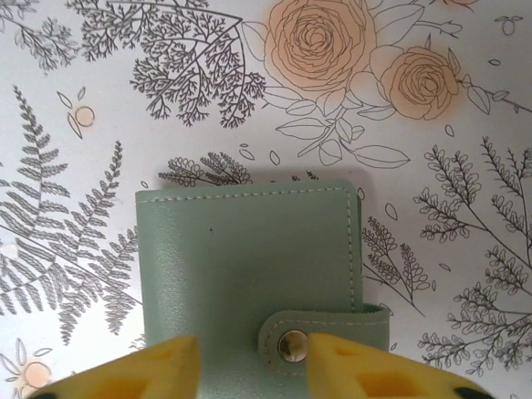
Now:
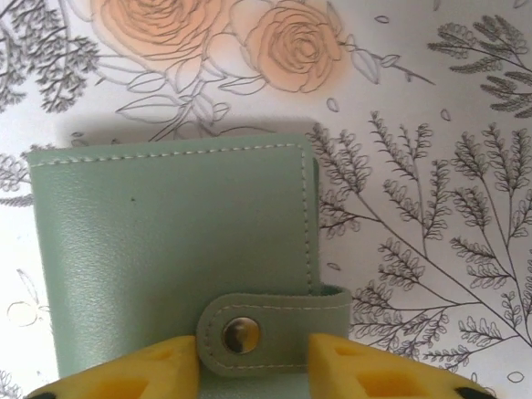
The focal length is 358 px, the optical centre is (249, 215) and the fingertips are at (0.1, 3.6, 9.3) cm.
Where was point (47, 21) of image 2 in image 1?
[231, 60]
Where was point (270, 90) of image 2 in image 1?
[398, 117]
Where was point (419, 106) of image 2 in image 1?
[525, 133]
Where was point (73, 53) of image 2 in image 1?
[247, 84]
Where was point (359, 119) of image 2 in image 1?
[471, 142]
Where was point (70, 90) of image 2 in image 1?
[242, 111]
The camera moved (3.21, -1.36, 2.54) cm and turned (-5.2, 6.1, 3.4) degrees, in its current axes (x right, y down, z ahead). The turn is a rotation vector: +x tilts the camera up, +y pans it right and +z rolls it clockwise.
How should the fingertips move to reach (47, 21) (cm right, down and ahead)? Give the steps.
Same point in image 1: (231, 60)
Lens distortion: small
Without the rotation = (231, 60) rotated by (5.2, -6.1, -3.4) degrees = (180, 20)
Shift in x = 180 - 47 = 133 px
Pixels from centre = 180 - 249 = -69 px
Depth = (focal length * move right - pixels from centre * move ahead) / shift = (358 * 3.21 - (-69) * 2.54) / 133 = (1149.18 - (-175.26)) / 133 = 1324.44 / 133 = 10.0 cm
Right of the camera ~ -5.7 cm
Down from the camera ~ -5.5 cm
Offset = (right, down, depth) - fingertips = (-5.7, -5.5, 10.0) - (0.1, 3.6, 9.3) = (-5.8, -9.1, 0.7) cm
Between the fingers? no
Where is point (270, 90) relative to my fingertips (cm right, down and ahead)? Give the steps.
Same point in image 1: (398, 117)
Lens distortion: small
Without the rotation = (398, 117) rotated by (5.2, -6.1, -3.4) degrees = (352, 78)
Shift in x = 352 - 270 = 82 px
Pixels from centre = 352 - 249 = 103 px
Depth = (focal length * move right - pixels from centre * move ahead) / shift = (358 * 3.21 - 103 * 2.54) / 82 = (1149.18 - 261.62) / 82 = 887.56 / 82 = 10.8 cm
Right of the camera = (x - centre x) * depth / focal length = (270 - 249) * 10.8 / 358 = 0.6 cm
Down from the camera = (y - centre y) * depth / focal length = (90 - 215) * 10.8 / 358 = -3.8 cm
Offset = (right, down, depth) - fingertips = (0.6, -3.8, 10.8) - (0.1, 3.6, 9.3) = (0.5, -7.4, 1.5) cm
Between the fingers? no
